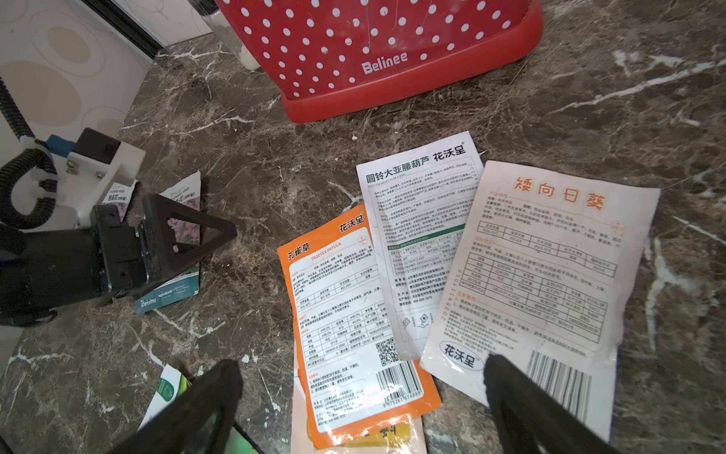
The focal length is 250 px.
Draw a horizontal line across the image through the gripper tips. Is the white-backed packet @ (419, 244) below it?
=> Nope.
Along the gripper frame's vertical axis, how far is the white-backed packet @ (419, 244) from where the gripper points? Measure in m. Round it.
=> Down by 0.03 meters.
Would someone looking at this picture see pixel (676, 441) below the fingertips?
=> Yep.
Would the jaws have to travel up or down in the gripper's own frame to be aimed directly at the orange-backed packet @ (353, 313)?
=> Down.
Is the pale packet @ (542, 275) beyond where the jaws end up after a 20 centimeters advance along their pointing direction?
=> Nope.
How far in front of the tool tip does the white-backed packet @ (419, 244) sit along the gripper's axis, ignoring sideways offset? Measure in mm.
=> ~132 millimeters.
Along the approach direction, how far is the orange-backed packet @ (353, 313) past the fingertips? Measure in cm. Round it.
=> ~10 centimeters.
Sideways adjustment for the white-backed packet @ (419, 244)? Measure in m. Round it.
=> Right by 0.05 meters.
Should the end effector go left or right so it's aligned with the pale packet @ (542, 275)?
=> Right.
